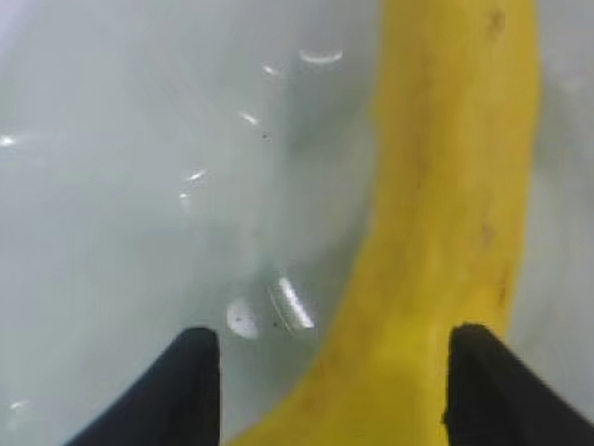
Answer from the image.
> How much greater is the camera distance to pixel (x=165, y=328) than to pixel (x=395, y=302) (millimetres)?
~60 mm
> Give me the depth of the pale green plate at (x=131, y=155). Give it in millimetres.
~197 mm
> how far is the pale green plate at (x=131, y=155) from the yellow banana at (x=457, y=155) in real life
Give it in millimetres.
~90 mm
> What's the distance to the yellow banana at (x=457, y=155) from the camera position (millimetres)?
~155 mm
> Depth of pixel (x=185, y=95) from the viewer (millimetres)?
~200 mm
> Pixel (x=470, y=274) is less than 70 mm from camera, true?
no
> what is distance of pixel (x=133, y=411) to the camera
Give it in millimetres.
~92 mm
> Nearer to camera: pixel (x=18, y=401), or pixel (x=171, y=429)?
pixel (x=171, y=429)
